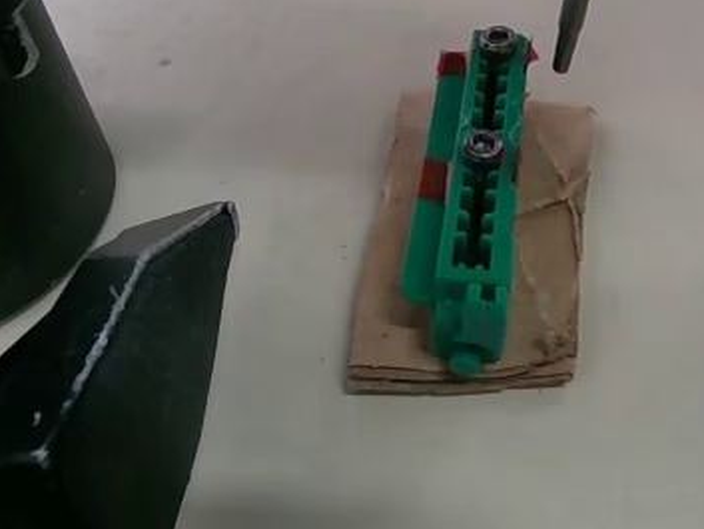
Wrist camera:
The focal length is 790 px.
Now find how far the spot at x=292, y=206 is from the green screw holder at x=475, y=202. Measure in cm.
3.1 cm or so.

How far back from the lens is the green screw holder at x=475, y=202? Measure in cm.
Depth: 9.5 cm.

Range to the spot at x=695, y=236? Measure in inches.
The spot at x=695, y=236 sits about 4.1 in away.

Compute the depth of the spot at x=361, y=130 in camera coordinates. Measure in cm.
The depth is 12.3 cm.

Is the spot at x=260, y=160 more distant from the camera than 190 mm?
No

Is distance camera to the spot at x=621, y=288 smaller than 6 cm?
No

